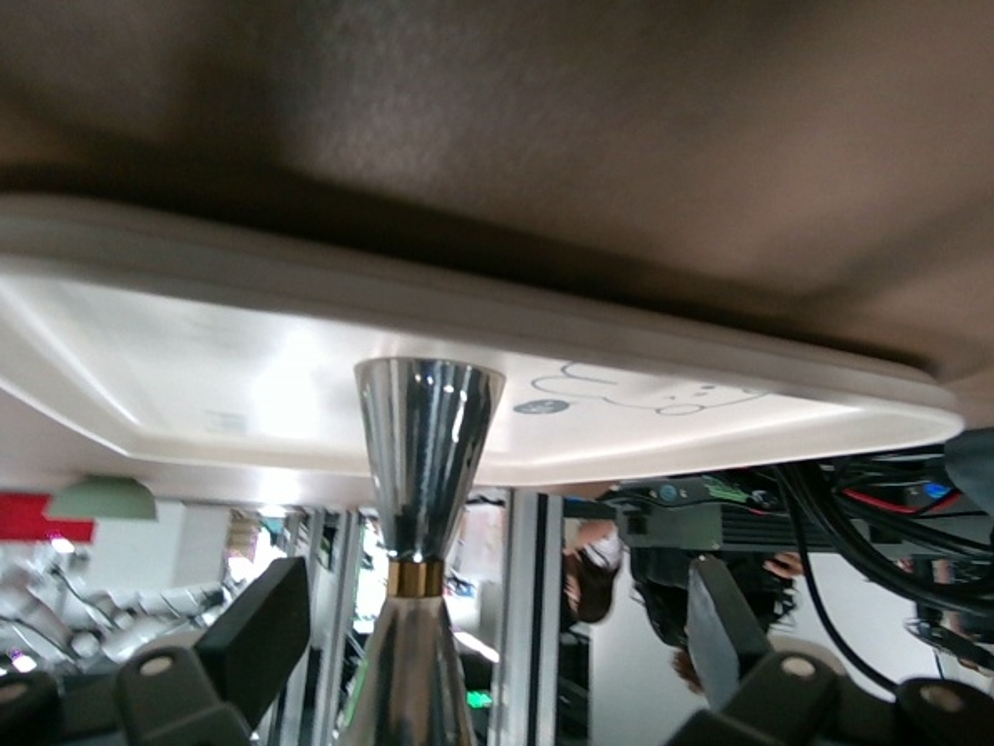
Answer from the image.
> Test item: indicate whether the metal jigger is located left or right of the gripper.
Left.
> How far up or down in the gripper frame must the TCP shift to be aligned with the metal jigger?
0.048 metres up.
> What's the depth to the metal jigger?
About 0.161 metres.
